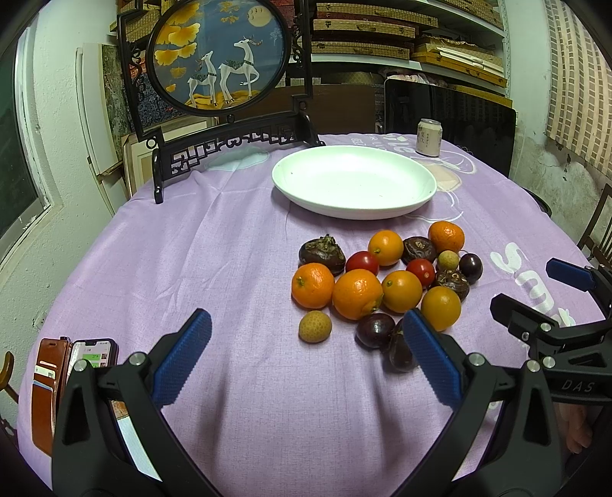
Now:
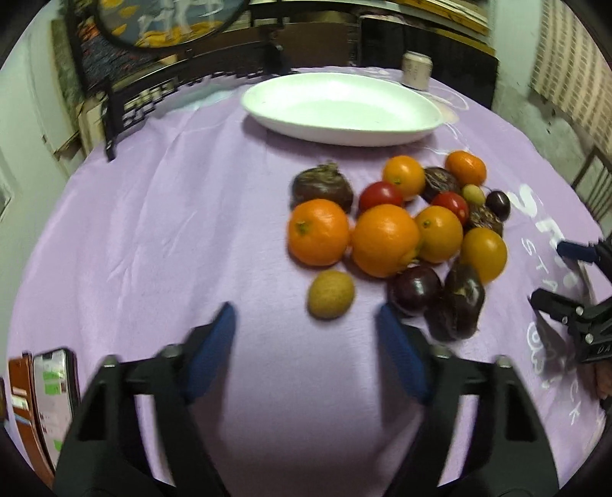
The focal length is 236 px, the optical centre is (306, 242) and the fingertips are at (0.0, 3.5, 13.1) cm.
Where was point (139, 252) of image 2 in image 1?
[183, 284]
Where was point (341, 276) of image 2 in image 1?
[321, 315]
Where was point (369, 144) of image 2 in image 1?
[367, 218]
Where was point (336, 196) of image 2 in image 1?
[329, 261]
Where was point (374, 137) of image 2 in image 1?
[368, 213]
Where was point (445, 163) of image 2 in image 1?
[428, 232]
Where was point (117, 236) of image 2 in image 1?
[166, 268]
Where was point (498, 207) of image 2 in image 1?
[468, 269]
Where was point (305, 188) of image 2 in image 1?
[308, 254]
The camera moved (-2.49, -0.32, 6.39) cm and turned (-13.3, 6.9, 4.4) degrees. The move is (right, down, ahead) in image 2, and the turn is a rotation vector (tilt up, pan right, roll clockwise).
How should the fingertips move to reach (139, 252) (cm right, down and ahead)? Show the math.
In image 1: (183, 284)
Lens distortion: too large to triangulate
Depth ~ 15.1 cm
Right of the camera ~ -13.1 cm
Down from the camera ~ 0.8 cm
Offset = (right, down, depth) - fingertips = (-13.1, 0.8, 15.1) - (0.0, 3.5, 13.1) = (-13.1, -2.7, 2.0) cm
Would the fingertips close on that exact spot? no
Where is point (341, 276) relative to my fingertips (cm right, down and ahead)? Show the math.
In image 1: (321, 315)
Lens distortion: small
Corrected for the turn = (321, 315) rotated by (13.3, -6.9, -4.4) degrees = (296, 258)
Parallax in x = 296 - 341 = -45 px
Pixels from centre = 296 - 306 = -10 px
Depth = (focal length * move right - pixels from centre * move ahead) / parallax = (236 * (-2.49) - (-10) * 6.39) / (-45) = (-587.64 - (-63.9)) / (-45) = -523.74 / (-45) = 11.6 cm
Right of the camera = (x - centre x) * depth / focal length = (341 - 306) * 11.6 / 236 = 1.7 cm
Down from the camera = (y - centre y) * depth / focal length = (276 - 242) * 11.6 / 236 = 1.7 cm
Offset = (right, down, depth) - fingertips = (1.7, 1.7, 11.6) - (0.0, 3.5, 13.1) = (1.7, -1.8, -1.5) cm
Would the fingertips close on that exact spot? no
